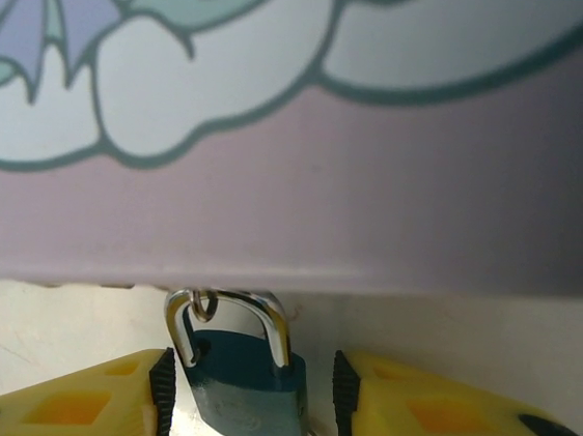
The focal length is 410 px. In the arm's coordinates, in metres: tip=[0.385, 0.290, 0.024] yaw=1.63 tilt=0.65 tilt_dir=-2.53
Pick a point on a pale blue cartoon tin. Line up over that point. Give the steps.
Pale blue cartoon tin: at (251, 133)
Where the gripper would land: (254, 370)
Error right in the image: about 0.019 m
Error up in the image: about 0.039 m
Image right, in the arm's axes = (cos(yaw), sin(yaw)) = (cos(1.63), sin(1.63)) = (-0.059, 0.998)
Image up, in the arm's axes = (-sin(yaw), cos(yaw)) = (-0.998, -0.059)
Move = error right * image right + error up * image up = 0.019 * (-0.059, 0.998) + 0.039 * (-0.998, -0.059) = (-0.040, 0.017) m
Goal = tip + move = (0.385, 0.290) + (-0.040, 0.017) = (0.345, 0.307) m
Length of the move = sqrt((-0.040)^2 + 0.017^2) = 0.043 m
Lined up before moving (within 0.02 m)? 0.043 >= 0.02, so no
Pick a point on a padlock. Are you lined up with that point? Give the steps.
Padlock: at (247, 385)
Where the gripper would land: (254, 370)
Error right in the image: about 0.006 m
Error up in the image: about 0.003 m
Image right, in the arm's axes = (cos(yaw), sin(yaw)) = (cos(1.63), sin(1.63)) = (-0.059, 0.998)
Image up, in the arm's axes = (-sin(yaw), cos(yaw)) = (-0.998, -0.059)
Move = error right * image right + error up * image up = 0.006 * (-0.059, 0.998) + 0.003 * (-0.998, -0.059) = (-0.003, 0.006) m
Goal = tip + move = (0.385, 0.290) + (-0.003, 0.006) = (0.382, 0.296) m
Length of the move = sqrt((-0.003)^2 + 0.006^2) = 0.007 m
Lined up (within 0.02 m)? 0.007 < 0.02, so yes
